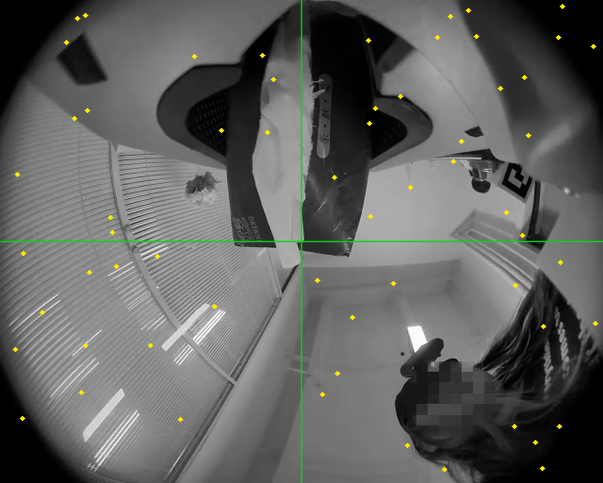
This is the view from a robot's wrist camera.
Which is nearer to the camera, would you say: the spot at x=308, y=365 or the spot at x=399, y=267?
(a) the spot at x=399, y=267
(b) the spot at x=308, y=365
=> (b) the spot at x=308, y=365
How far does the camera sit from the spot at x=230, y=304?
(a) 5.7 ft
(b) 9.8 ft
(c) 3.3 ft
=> (c) 3.3 ft
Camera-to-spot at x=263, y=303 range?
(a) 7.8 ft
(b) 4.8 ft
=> (b) 4.8 ft
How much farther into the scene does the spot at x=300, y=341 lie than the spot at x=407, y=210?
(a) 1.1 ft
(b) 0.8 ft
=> (a) 1.1 ft
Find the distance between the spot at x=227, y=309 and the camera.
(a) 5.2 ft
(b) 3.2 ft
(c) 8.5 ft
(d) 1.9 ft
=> (b) 3.2 ft
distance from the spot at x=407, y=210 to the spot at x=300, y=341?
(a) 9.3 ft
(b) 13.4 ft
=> (a) 9.3 ft
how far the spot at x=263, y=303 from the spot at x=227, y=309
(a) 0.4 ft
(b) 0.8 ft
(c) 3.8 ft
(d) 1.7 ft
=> (d) 1.7 ft
